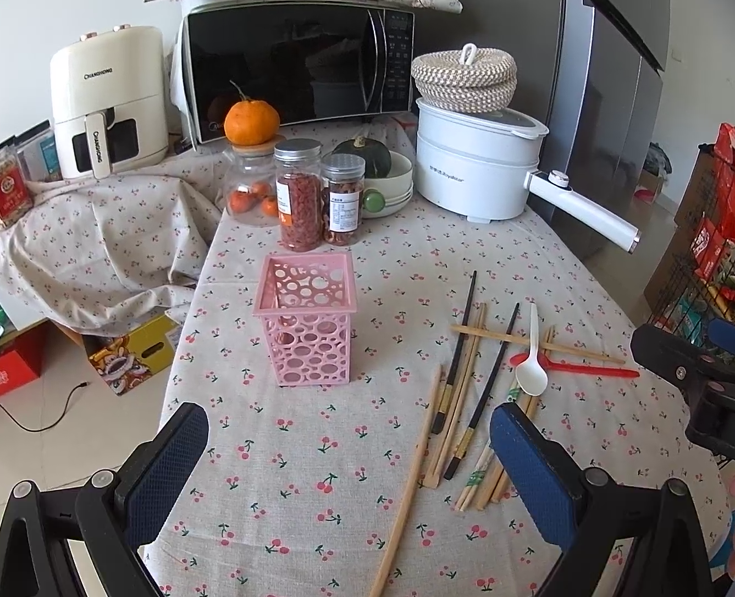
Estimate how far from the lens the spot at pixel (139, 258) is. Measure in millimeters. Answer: approximately 537 millimeters
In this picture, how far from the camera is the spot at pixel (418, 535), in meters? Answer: approximately 0.206 meters
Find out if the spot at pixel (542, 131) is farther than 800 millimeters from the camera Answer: no
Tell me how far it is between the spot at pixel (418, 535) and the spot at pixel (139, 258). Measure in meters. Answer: approximately 0.633 meters
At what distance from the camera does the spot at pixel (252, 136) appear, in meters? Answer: approximately 0.425 meters
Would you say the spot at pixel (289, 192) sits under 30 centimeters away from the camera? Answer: no
